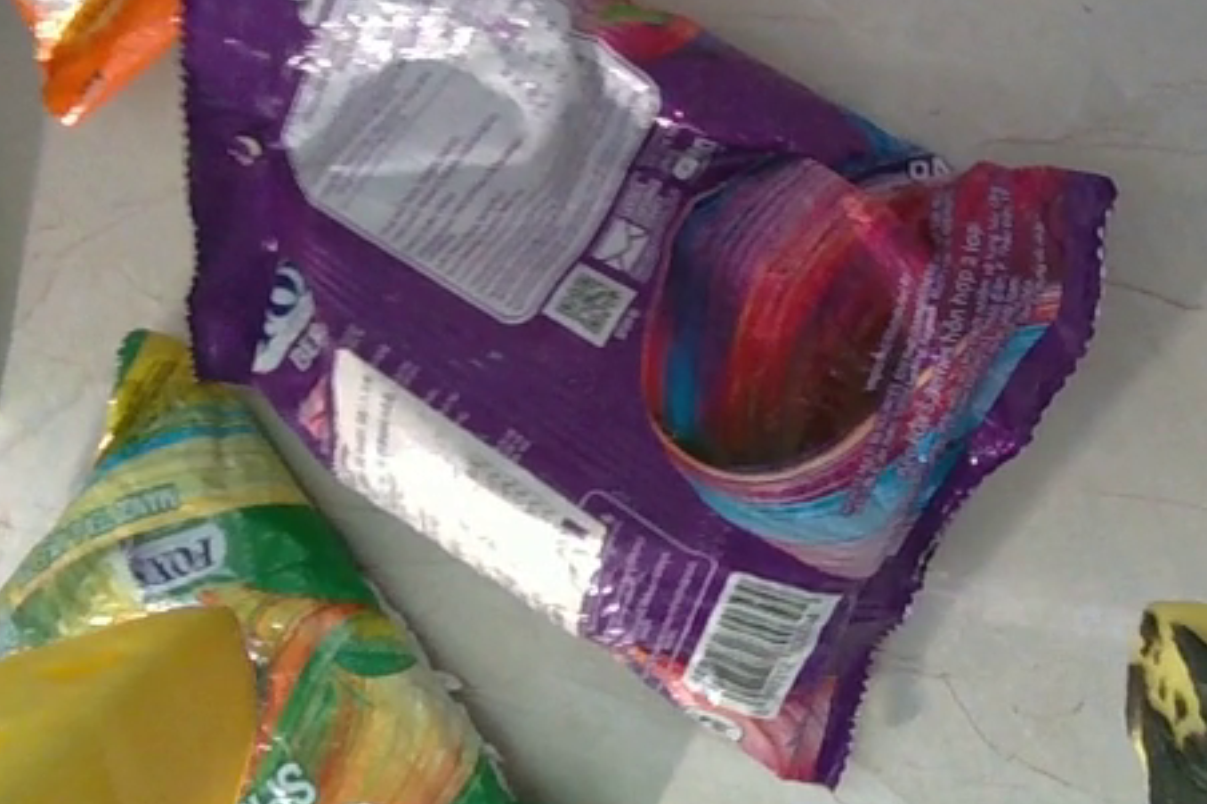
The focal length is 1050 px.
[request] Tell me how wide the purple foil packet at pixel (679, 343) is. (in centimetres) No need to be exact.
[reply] Close to 11 centimetres.
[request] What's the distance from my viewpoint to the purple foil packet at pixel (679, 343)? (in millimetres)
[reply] 177 millimetres.
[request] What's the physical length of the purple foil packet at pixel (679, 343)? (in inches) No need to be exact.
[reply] I make the purple foil packet at pixel (679, 343) about 6 inches.
